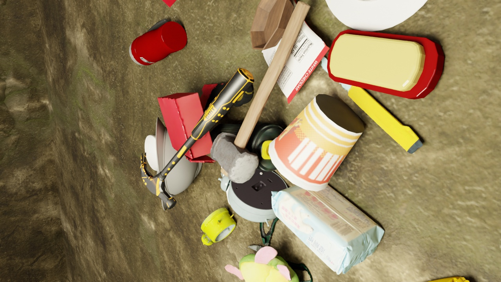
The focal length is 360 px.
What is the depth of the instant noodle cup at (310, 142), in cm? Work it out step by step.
Opposite edges: (351, 109), (284, 177)
True size across the view: about 16.1 cm
Apparent size = sqrt((351 - 284)^2 + (177 - 109)^2) = 95 px
Distance = focal length * true size / apparent size = 360 * 16.1 / 95 = 61.0 cm
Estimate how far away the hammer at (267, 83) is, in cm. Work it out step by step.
Opposite edges: (305, 3), (238, 147)
True size across the view: about 27.9 cm
Apparent size = sqrt((305 - 238)^2 + (147 - 3)^2) = 159 px
Distance = focal length * true size / apparent size = 360 * 27.9 / 159 = 63.2 cm
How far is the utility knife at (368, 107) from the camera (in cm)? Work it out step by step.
Opposite edges: (321, 60), (418, 148)
True size across the view: about 21.0 cm
Apparent size = sqrt((418 - 321)^2 + (148 - 60)^2) = 131 px
Distance = focal length * true size / apparent size = 360 * 21.0 / 131 = 57.7 cm
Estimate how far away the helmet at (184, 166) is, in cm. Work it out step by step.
Opposite edges: (155, 124), (200, 171)
True size across the view: about 18.1 cm
Apparent size = sqrt((200 - 155)^2 + (171 - 124)^2) = 65 px
Distance = focal length * true size / apparent size = 360 * 18.1 / 65 = 100.2 cm
